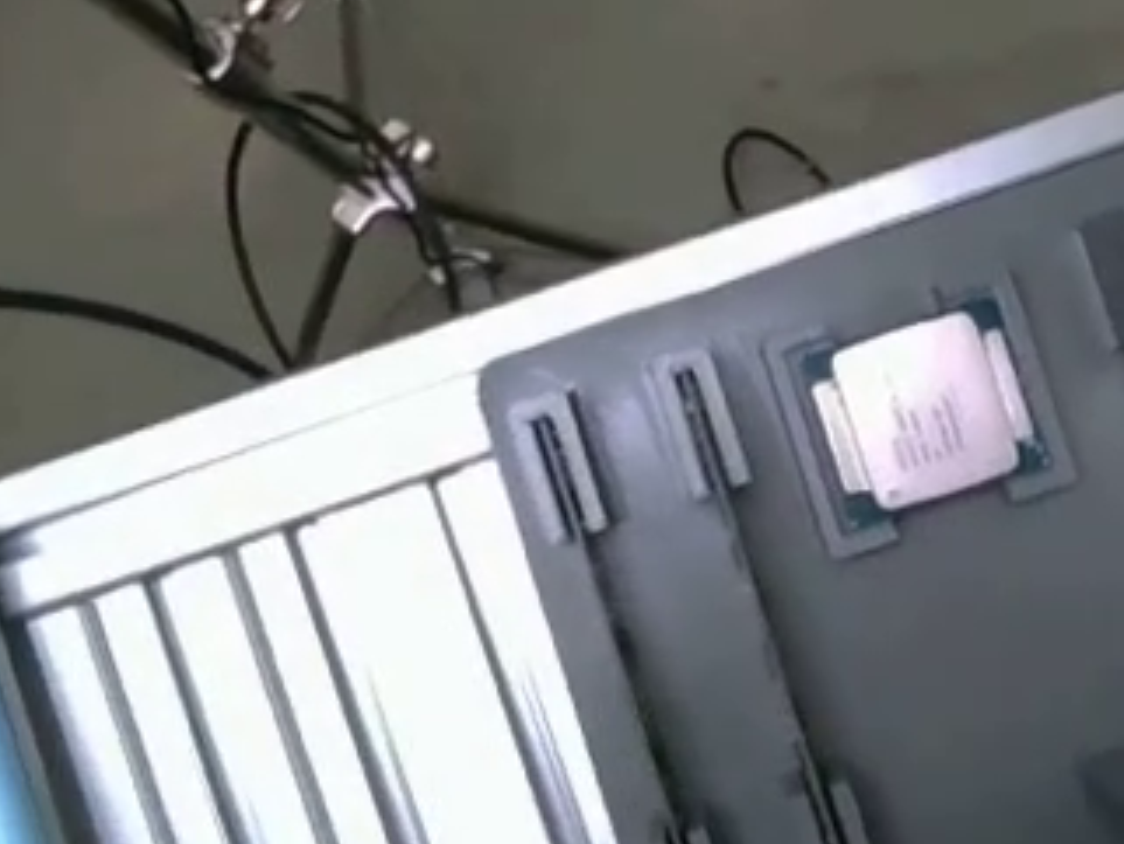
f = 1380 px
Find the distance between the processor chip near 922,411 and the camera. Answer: 33.7 centimeters
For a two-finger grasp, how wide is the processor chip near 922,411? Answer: 4.9 centimeters
